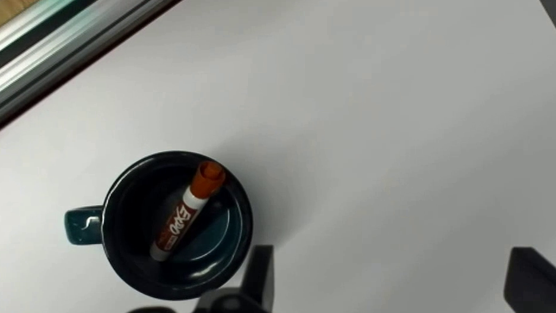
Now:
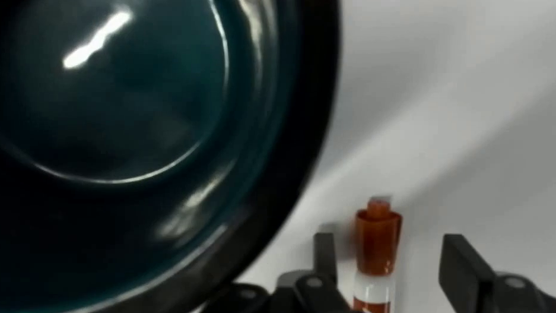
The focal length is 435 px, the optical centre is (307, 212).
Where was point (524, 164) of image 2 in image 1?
[363, 243]
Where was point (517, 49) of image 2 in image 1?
[351, 196]
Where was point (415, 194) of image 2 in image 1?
[312, 258]
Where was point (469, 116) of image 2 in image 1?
[333, 224]
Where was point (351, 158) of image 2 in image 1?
[282, 244]
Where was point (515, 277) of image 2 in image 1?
on the gripper
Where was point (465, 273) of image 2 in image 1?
on the gripper
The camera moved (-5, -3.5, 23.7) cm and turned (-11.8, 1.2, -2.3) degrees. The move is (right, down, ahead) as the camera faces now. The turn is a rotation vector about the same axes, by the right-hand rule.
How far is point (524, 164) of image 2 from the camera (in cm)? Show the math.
Match in image 1: (363, 243)
Lens distortion: small
Corrected for the turn = (363, 243) rotated by (11.8, -1.2, 2.3) degrees = (355, 155)
Parallax in x = 355 − 524 = -169 px
Pixels from centre = 355 − 307 = 48 px
Depth = (focal length × move right − pixels from centre × move ahead) / parallax = (435 × (-5) − 48 × 23.7) / (-169) = (-2175 − 1137.6) / (-169) = -3312.6 / (-169) = 19.6 cm
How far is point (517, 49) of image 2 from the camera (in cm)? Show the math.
Match in image 1: (351, 196)
Lens distortion: small
Corrected for the turn = (351, 196) rotated by (11.8, -1.2, 2.3) degrees = (345, 106)
Parallax in x = 345 − 517 = -172 px
Pixels from centre = 345 − 307 = 38 px
Depth = (focal length × move right − pixels from centre × move ahead) / parallax = (435 × (-5) − 38 × 23.7) / (-172) = (-2175 − 900.6) / (-172) = -3075.6 / (-172) = 17.9 cm
